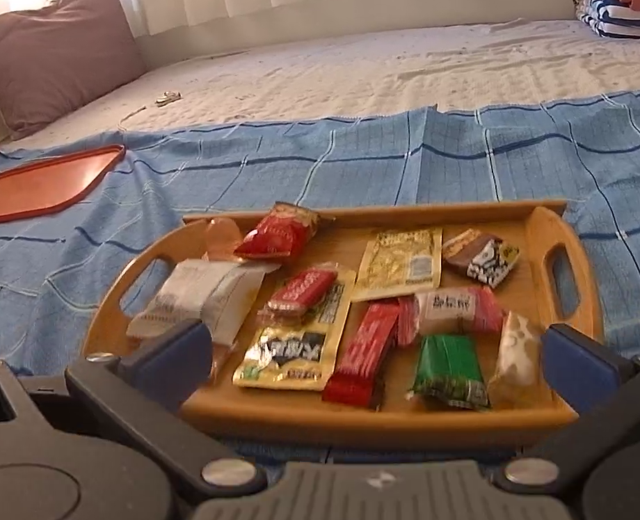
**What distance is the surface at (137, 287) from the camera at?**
The z-distance from the camera to the surface at (137, 287) is 17.9 in.

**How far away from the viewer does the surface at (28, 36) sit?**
Relative to the camera, the surface at (28, 36) sits at a depth of 49.9 in.

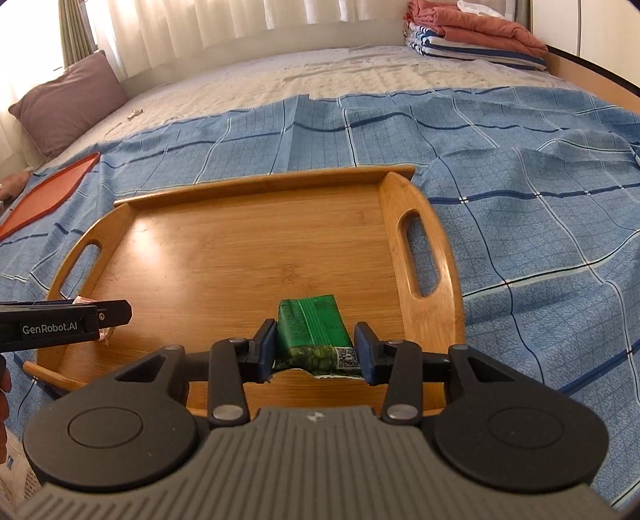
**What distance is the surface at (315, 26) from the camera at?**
The z-distance from the camera to the surface at (315, 26) is 43.4 in.

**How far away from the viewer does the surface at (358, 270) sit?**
Relative to the camera, the surface at (358, 270) sits at a depth of 9.0 in.

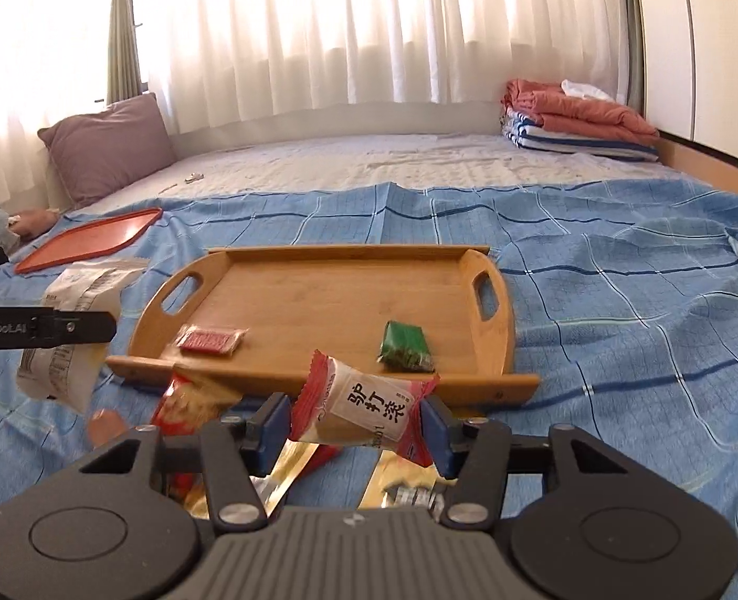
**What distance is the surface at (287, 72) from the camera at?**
The z-distance from the camera to the surface at (287, 72) is 57.5 in.

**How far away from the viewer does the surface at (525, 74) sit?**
Relative to the camera, the surface at (525, 74) sits at a depth of 54.5 in.

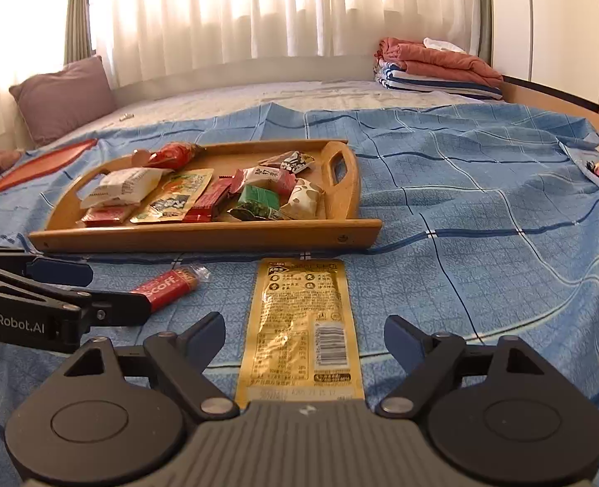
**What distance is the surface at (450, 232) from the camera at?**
The z-distance from the camera to the surface at (450, 232) is 9.6 in.

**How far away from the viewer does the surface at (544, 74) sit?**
Relative to the camera, the surface at (544, 74) sits at a depth of 30.0 in.

